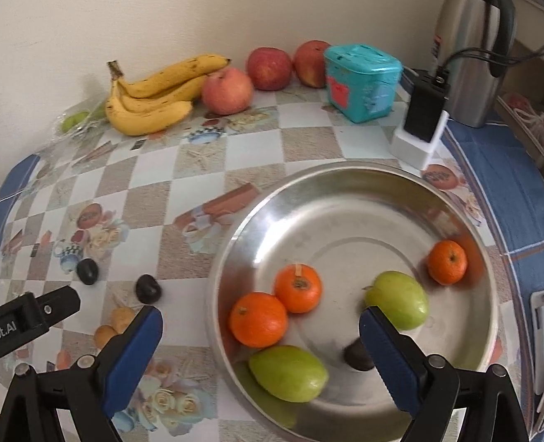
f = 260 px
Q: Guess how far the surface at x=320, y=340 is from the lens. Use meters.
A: approx. 0.177m
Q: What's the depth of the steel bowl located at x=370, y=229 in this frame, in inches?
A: approx. 8.7in
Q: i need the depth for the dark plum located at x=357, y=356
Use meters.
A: approx. 0.150m
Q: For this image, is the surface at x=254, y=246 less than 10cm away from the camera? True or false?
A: false
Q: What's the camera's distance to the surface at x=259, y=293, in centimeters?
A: approx. 17.1cm
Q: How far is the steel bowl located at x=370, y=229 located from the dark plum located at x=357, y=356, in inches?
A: approx. 4.5in
